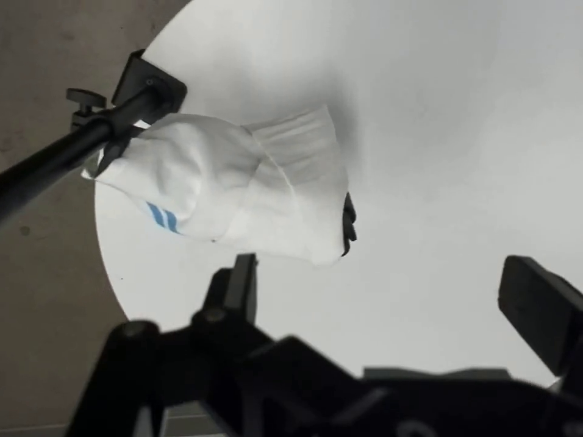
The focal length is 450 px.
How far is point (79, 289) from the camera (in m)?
1.76
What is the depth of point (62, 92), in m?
1.41
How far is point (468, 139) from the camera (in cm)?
62.1
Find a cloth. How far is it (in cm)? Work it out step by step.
Position in the image: (243, 183)
Edge pixels: (127, 196), (347, 183)
Span in pixels = √((347 - 127)² + (196 - 183)²) = 220 px
Physical span ≈ 20.5 cm
Distance from the camera = focal length · physical span / span in pixels = 450 · 20.5 / 220 = 41.9 cm
